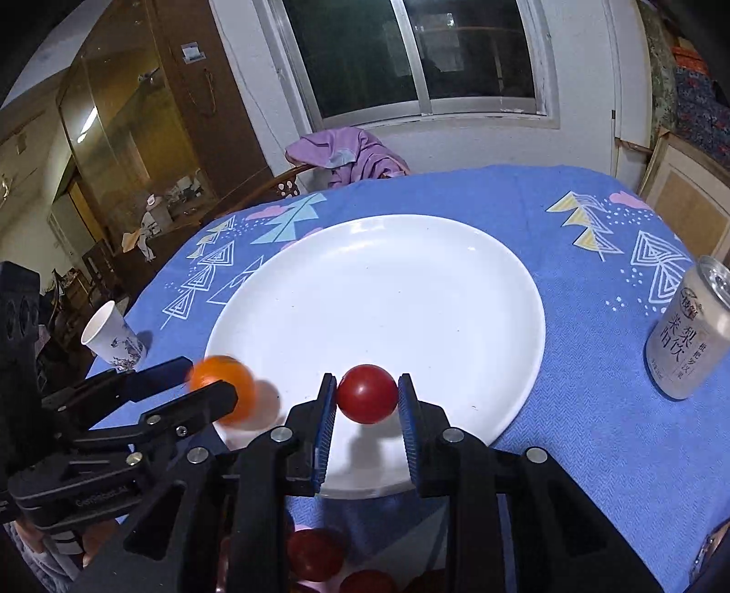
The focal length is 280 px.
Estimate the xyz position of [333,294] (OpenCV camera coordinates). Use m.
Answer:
(-0.031, -0.015, 0.259)

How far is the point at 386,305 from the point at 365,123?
128.5 cm

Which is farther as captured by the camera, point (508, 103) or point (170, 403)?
point (508, 103)

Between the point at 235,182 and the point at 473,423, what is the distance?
4.274 ft

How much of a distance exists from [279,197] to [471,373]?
1078mm

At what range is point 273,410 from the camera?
18.5 cm

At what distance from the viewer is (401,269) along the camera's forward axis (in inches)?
10.12

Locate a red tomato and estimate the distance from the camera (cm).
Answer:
[367,394], 11.4 cm

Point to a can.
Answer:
(688, 338)

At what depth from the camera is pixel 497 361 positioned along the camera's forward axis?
16.5 centimetres

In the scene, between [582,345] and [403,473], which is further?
[582,345]

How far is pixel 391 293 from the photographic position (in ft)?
0.794

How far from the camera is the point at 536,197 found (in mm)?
304

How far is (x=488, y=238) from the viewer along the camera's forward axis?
217 millimetres

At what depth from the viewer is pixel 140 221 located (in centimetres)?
128.7

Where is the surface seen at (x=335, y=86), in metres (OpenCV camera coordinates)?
(-0.155, -1.093, 1.038)

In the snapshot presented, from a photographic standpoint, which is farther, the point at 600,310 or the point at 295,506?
the point at 600,310

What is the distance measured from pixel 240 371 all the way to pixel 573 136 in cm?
139.3

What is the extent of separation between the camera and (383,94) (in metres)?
1.031
